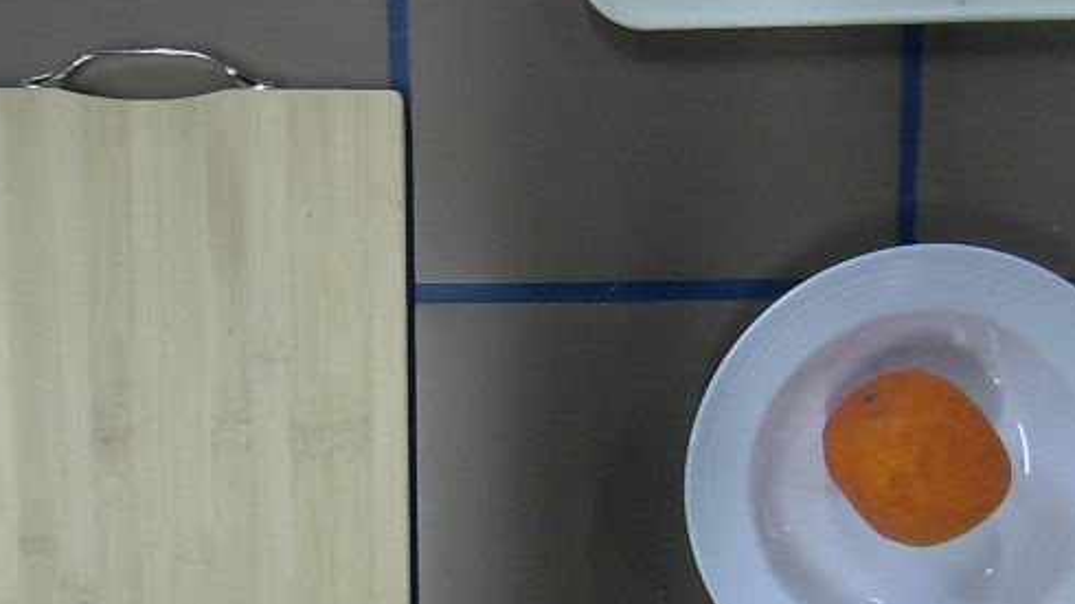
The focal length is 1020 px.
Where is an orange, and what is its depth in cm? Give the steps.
Location: (918, 457)
Endpoints: (863, 386), (970, 528)
Size in pixels = √((970 - 863)² + (528 - 386)²) = 178 px
Real size ≈ 7.4 cm
Distance from the camera = focal length × real size / size in pixels = 1020 × 7.4 / 178 = 42.4 cm
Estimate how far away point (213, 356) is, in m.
0.488
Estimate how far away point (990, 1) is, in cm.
47.2
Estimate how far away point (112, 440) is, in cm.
49.4
